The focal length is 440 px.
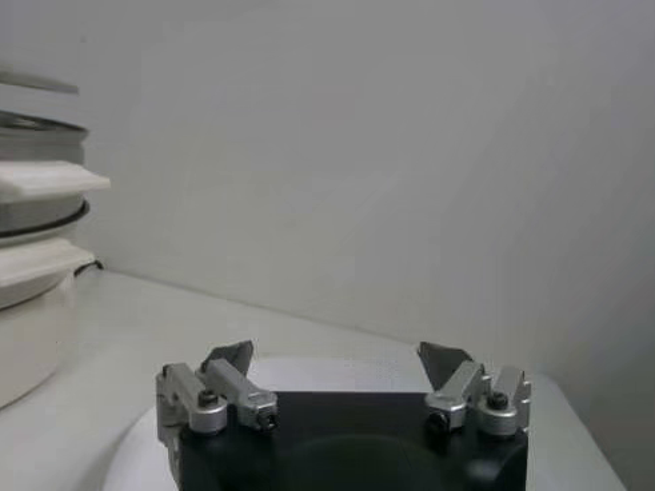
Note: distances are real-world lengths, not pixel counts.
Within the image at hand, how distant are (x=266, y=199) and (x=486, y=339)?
1.144ft

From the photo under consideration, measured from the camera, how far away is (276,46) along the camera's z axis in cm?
55.3

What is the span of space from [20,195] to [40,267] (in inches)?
2.38

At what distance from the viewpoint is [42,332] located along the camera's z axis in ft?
1.168

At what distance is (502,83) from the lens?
20.16 inches

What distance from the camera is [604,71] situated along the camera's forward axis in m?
0.490

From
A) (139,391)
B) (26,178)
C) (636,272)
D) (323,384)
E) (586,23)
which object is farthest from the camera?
(636,272)

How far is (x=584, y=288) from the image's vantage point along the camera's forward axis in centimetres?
54.4

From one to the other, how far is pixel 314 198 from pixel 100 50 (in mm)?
368

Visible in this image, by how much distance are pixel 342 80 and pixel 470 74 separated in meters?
0.152

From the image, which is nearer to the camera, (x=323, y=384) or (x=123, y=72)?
(x=323, y=384)

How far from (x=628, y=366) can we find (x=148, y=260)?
668 mm

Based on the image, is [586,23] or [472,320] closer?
[586,23]

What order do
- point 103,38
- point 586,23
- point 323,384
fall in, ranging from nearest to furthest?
point 323,384 → point 586,23 → point 103,38

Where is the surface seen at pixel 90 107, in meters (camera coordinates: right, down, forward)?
(-0.345, -0.200, 0.621)

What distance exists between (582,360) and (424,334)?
200 millimetres

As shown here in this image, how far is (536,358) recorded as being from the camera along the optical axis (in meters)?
0.575

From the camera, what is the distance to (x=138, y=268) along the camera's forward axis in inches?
25.75

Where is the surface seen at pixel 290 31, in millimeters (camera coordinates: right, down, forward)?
(-48, -269, 547)

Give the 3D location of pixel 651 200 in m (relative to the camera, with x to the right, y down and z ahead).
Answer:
(0.374, -0.051, 0.509)

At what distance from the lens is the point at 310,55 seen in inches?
21.53

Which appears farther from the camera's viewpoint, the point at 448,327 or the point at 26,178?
the point at 448,327

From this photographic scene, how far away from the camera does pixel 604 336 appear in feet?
1.814
